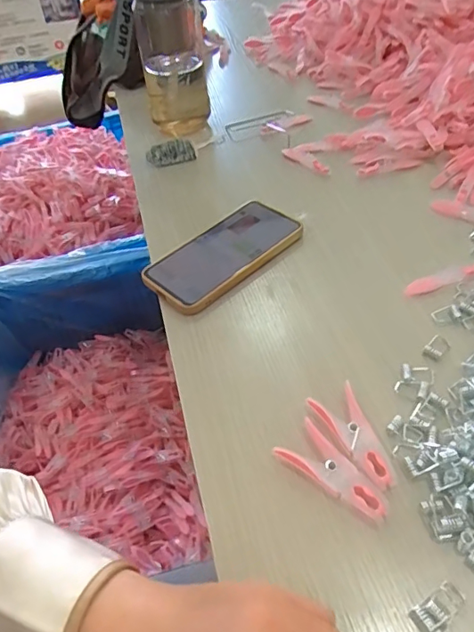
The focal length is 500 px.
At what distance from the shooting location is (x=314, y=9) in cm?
84.3

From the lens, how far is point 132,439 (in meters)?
0.918

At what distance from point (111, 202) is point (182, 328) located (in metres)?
0.815

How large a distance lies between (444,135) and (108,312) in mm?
735

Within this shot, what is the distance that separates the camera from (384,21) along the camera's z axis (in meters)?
0.758

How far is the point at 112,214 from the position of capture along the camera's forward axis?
45.47 inches

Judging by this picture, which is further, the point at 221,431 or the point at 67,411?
the point at 67,411

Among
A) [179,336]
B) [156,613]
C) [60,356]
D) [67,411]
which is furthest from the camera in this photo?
[60,356]

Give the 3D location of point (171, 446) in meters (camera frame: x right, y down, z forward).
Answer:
(-0.117, 0.233, 0.896)

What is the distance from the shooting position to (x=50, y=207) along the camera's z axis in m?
1.125

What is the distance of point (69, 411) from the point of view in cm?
99.1

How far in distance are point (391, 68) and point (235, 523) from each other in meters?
0.670

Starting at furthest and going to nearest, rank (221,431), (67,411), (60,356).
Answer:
(60,356) → (67,411) → (221,431)

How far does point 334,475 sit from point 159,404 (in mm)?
677

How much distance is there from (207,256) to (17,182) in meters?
0.916

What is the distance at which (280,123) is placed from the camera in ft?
2.160

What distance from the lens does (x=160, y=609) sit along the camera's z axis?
244 millimetres

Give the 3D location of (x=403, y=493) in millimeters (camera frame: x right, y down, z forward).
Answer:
(106, 114, 321)

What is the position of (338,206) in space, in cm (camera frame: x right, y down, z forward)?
(10.7, -11.7, 53.2)

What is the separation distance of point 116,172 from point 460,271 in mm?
960

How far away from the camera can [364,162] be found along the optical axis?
58.5 cm

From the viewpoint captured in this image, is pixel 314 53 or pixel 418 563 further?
pixel 314 53
